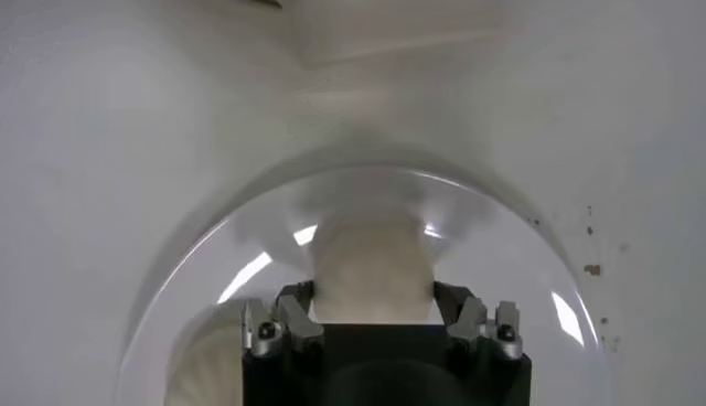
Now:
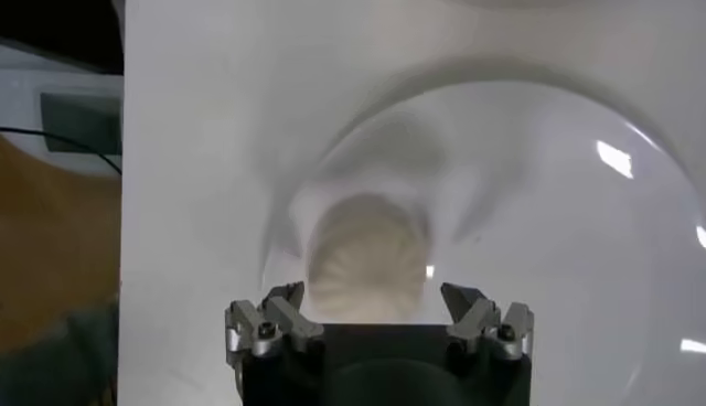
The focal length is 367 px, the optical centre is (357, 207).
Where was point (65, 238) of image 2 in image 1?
out of view
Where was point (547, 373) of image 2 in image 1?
out of view
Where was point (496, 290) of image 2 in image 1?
hidden
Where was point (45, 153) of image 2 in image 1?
out of view
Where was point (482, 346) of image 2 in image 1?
on the gripper
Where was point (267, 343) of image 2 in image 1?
on the gripper
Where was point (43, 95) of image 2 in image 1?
out of view
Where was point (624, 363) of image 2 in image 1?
out of view
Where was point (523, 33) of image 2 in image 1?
[373, 112]
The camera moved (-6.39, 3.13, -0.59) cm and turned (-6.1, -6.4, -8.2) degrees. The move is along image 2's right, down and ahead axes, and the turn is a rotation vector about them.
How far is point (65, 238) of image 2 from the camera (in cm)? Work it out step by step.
Same point in image 1: out of view, so can't triangulate
Estimated depth ≈ 100.8 cm
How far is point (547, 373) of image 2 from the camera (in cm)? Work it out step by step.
Same point in image 1: out of view, so can't triangulate
Estimated depth ≈ 26.7 cm
